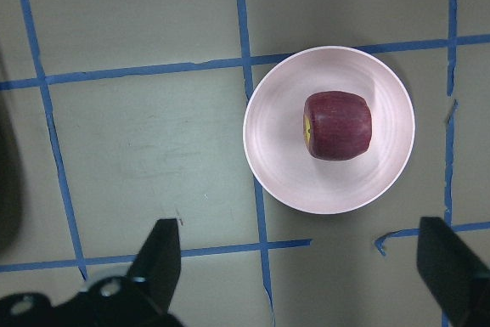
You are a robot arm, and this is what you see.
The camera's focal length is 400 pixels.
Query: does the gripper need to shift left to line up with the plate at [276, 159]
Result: yes
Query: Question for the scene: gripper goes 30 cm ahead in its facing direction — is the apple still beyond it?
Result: no
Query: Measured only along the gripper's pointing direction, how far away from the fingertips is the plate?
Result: roughly 31.8 cm
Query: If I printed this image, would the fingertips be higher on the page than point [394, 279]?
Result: yes
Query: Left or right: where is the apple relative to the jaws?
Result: right
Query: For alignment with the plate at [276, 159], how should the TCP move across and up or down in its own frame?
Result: left 1.0 cm, then down 6.2 cm
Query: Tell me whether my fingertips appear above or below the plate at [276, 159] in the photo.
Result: below
